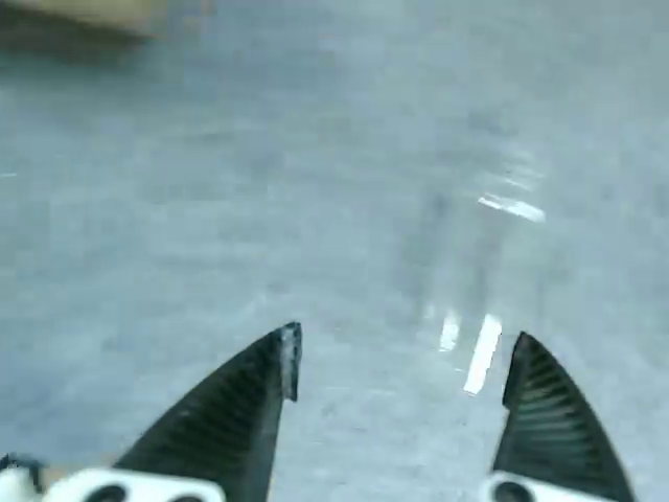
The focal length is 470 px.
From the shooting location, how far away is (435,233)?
0.739 ft

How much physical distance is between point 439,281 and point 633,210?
4.05 inches

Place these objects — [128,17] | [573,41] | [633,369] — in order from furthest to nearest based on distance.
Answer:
[633,369] > [573,41] > [128,17]

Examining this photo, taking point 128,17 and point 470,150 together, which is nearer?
point 128,17

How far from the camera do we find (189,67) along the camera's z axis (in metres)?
0.195

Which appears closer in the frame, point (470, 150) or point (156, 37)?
point (156, 37)

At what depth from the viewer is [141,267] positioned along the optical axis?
21.3 cm

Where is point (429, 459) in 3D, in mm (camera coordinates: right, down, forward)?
(45, 114, 258)

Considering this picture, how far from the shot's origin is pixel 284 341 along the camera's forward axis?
0.385ft

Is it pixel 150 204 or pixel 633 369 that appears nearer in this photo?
pixel 150 204

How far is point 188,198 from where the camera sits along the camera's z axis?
0.208 m

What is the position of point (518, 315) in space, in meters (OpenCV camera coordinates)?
(0.088, 0.033, 0.242)

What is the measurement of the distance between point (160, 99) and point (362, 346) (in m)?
0.145

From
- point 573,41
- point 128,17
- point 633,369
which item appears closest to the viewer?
point 128,17

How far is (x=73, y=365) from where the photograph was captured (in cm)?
22.1

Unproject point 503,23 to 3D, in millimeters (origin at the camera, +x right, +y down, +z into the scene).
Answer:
(68, -99, 205)

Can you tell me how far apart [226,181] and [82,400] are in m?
0.126

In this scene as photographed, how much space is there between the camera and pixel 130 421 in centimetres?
23.1

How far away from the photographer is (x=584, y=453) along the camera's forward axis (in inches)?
3.25

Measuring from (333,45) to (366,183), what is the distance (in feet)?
0.196

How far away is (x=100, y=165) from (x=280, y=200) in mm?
76

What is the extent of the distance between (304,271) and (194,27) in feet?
0.370

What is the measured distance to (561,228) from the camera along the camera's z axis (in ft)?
0.761
